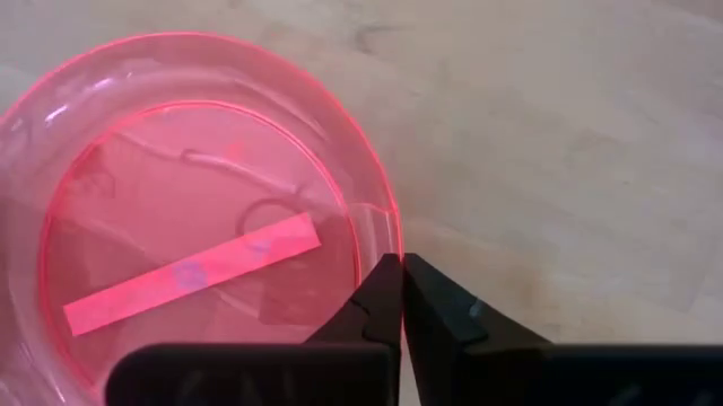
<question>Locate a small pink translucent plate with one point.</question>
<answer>(193, 226)</answer>
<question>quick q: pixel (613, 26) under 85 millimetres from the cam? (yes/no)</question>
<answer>no</answer>
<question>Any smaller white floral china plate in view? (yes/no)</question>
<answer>no</answer>
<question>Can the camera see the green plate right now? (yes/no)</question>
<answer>no</answer>
